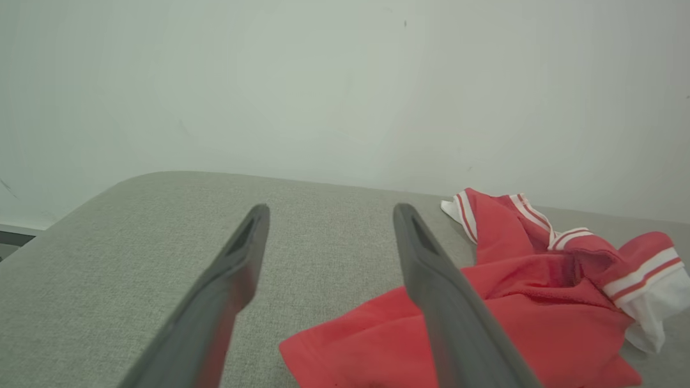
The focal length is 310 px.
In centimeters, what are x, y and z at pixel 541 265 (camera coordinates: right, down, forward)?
(16.5, 6.0, 25.9)

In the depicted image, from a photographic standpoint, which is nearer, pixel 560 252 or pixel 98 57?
pixel 560 252

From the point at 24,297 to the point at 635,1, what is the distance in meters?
0.92

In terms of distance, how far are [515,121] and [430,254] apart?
2.046ft

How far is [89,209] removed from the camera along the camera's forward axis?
1.138 ft

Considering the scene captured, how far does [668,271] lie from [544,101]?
1.486 feet

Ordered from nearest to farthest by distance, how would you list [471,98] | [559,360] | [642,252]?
[559,360]
[642,252]
[471,98]

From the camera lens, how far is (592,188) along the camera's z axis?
66.1 centimetres

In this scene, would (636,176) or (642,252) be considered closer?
(642,252)

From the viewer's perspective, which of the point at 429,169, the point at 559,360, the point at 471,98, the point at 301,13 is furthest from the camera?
the point at 429,169

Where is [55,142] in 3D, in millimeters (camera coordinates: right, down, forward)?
(-612, -110, 595)

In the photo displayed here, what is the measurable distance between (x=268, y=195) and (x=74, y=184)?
1.818ft

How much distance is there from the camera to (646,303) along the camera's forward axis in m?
0.21

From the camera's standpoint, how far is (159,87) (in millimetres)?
563

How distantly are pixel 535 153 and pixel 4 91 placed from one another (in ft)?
3.55

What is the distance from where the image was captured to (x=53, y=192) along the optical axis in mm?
638

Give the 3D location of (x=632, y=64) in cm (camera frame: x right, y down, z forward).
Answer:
(52.6, -23.7, 56.8)

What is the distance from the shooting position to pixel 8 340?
186 mm

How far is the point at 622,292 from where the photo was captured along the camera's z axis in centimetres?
21.8

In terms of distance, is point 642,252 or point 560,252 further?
point 560,252

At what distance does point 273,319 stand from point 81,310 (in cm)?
14.9

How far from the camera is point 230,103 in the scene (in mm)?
577

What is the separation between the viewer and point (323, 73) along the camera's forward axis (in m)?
0.56
